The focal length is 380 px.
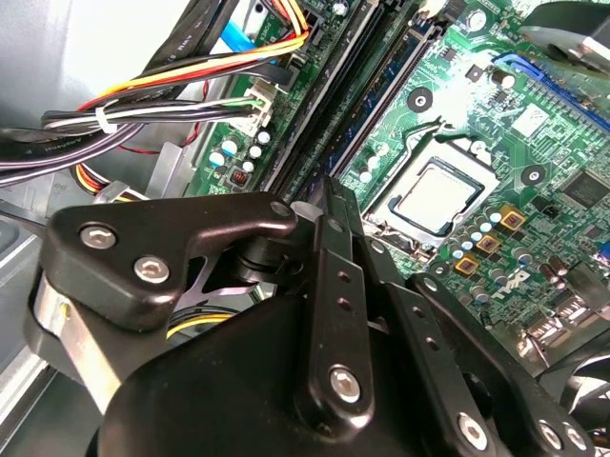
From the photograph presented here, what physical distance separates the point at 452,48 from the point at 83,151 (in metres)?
0.16

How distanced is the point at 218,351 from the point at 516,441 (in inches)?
2.64

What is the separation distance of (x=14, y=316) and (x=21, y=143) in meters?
0.06

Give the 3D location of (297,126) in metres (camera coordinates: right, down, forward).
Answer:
(-0.003, -0.045, 0.171)

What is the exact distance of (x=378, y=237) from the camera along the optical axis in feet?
0.72

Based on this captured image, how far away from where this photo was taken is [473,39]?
0.17 metres

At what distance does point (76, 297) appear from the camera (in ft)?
0.23

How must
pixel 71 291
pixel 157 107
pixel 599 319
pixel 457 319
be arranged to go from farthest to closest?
pixel 599 319, pixel 157 107, pixel 457 319, pixel 71 291

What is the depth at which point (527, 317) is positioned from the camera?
9.90 inches

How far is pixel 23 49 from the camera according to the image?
0.20m

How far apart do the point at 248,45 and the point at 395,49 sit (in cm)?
6.4

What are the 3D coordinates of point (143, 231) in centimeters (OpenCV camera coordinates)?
(-3.5, 0.1, 8.1)

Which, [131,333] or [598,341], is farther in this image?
[598,341]

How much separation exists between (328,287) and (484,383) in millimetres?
50

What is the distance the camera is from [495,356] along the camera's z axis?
10.0 cm

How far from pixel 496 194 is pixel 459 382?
15.4 centimetres

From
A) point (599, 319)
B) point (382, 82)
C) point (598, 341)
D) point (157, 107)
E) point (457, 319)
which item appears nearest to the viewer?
point (457, 319)

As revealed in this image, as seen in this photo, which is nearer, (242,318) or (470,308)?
(242,318)

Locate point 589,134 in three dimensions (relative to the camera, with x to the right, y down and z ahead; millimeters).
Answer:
(141, -45, 184)

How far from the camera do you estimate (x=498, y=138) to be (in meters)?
0.19

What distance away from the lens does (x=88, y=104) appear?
0.14m

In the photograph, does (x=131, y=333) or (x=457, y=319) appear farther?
(x=457, y=319)

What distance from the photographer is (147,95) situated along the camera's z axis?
0.447 feet
